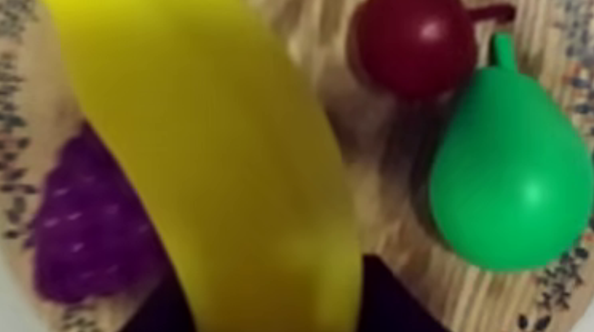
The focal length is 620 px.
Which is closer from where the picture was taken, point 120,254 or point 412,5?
point 412,5

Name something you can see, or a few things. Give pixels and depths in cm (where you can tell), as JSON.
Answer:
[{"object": "small red fruit", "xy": [415, 31], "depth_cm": 22.9}, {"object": "banana", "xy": [206, 176]}, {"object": "green pear", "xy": [510, 168], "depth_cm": 21.8}]

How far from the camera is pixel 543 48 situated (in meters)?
0.26

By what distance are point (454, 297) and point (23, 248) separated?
22.2 cm

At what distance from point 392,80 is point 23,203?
19.4cm

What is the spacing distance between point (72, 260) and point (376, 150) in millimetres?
147

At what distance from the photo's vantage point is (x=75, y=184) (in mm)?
247

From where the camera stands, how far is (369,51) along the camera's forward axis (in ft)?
0.80

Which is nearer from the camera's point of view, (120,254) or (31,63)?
(120,254)

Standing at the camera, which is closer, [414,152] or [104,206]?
[104,206]

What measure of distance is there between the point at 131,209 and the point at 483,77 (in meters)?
0.15

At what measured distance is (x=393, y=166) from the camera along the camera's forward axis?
0.942ft

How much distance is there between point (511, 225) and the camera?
220mm

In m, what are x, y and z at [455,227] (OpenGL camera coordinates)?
(0.063, -0.024, -0.237)

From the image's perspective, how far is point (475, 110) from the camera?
0.24 metres

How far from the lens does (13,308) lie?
12.69 inches

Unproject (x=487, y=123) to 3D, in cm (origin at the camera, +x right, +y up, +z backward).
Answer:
(7.4, 1.6, -23.0)

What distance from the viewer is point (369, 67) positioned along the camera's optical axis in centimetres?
24.8
